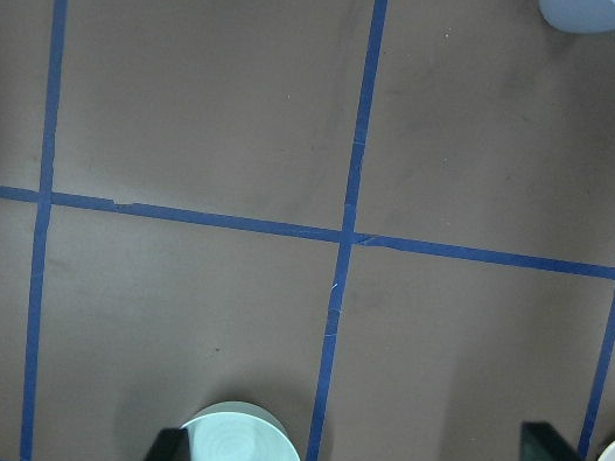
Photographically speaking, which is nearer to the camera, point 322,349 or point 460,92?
point 460,92

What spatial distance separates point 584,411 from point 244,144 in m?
0.368

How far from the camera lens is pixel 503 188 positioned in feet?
1.431

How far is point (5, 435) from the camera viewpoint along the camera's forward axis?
461 millimetres

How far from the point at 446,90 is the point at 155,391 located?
1.123 feet

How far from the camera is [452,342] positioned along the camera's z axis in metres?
0.454

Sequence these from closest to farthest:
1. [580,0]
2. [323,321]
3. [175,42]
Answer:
[580,0] → [175,42] → [323,321]

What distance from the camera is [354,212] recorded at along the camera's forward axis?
43.7cm

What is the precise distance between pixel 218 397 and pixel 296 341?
0.083 metres

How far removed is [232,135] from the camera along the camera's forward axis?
428mm

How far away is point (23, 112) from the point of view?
0.423 metres

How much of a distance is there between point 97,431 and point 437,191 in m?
0.349

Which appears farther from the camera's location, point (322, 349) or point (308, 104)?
point (322, 349)

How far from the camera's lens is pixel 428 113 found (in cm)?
42.7

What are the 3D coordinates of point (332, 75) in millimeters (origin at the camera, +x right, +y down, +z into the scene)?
(19, -120, 422)

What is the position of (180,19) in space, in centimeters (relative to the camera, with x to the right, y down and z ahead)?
(-9.6, -16.0, 41.5)

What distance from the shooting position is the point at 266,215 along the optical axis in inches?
17.20

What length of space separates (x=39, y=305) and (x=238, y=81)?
244mm

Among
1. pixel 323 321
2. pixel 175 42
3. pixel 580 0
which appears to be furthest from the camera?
pixel 323 321

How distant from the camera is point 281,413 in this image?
1.514 ft

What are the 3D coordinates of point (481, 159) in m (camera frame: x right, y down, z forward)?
(0.138, -0.057, 0.433)

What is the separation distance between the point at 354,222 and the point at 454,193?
8.4cm

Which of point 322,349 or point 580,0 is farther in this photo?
point 322,349
